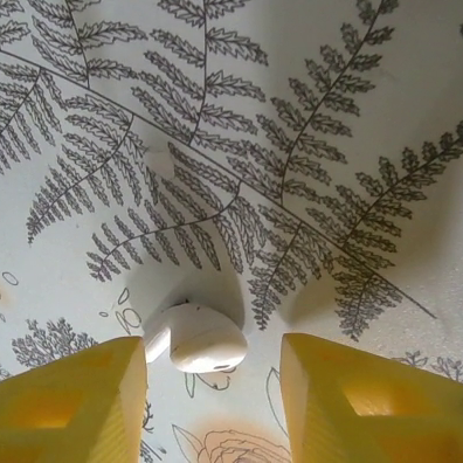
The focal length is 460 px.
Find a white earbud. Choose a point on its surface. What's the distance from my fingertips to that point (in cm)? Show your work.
Where the fingertips would meet: at (213, 355), depth ≈ 9.3 cm
White earbud: at (206, 340), depth ≈ 9.3 cm
Ahead = object depth - fingertip depth = 9.3 - 9.3 = 0.0 cm
Right of the fingertips ≈ -0.2 cm
Down from the fingertips ≈ -0.3 cm
Distance = √(ahead² + right² + down²) = √(0.0² + (-0.2)² + (-0.3)²) = 0.4 cm
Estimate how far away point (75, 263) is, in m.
0.119
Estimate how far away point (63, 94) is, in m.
0.097
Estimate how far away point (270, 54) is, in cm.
7.3
